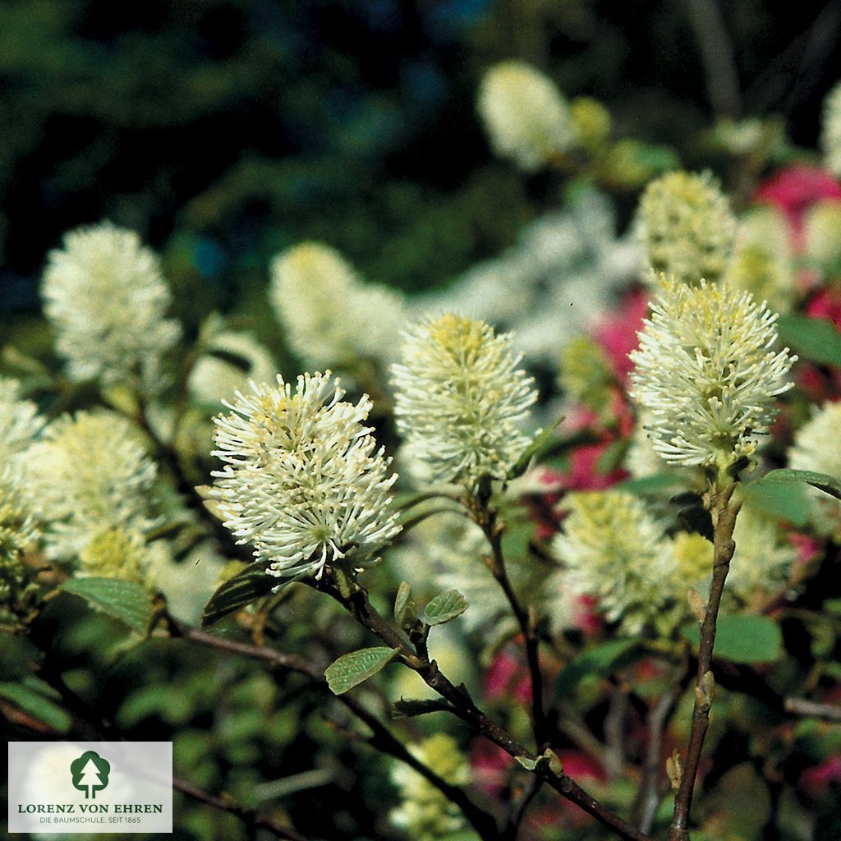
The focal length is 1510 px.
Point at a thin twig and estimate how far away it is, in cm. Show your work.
Location: (521, 618)
Endpoints: (483, 499), (549, 744)
Apparent size = √((549 - 483)² + (744 - 499)²) = 254 px
Physical size ≈ 6.6 cm
Depth = focal length · physical size / apparent size = 1510 · 6.6 / 254 = 39.2 cm
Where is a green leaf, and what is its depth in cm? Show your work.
Location: (742, 638)
Endpoints: (680, 631), (782, 642)
Apparent size = √((782 - 680)² + (642 - 631)²) = 103 px
Physical size ≈ 2.8 cm
Depth = focal length · physical size / apparent size = 1510 · 2.8 / 103 = 41.0 cm
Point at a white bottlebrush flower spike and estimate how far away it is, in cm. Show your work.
Location: (304, 477)
Endpoints: (253, 383), (352, 567)
Apparent size = √((352 - 253)² + (567 - 383)²) = 209 px
Physical size ≈ 4.8 cm
Depth = focal length · physical size / apparent size = 1510 · 4.8 / 209 = 34.7 cm
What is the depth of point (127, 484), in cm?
47.0
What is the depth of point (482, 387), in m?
0.388
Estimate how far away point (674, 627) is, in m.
0.449
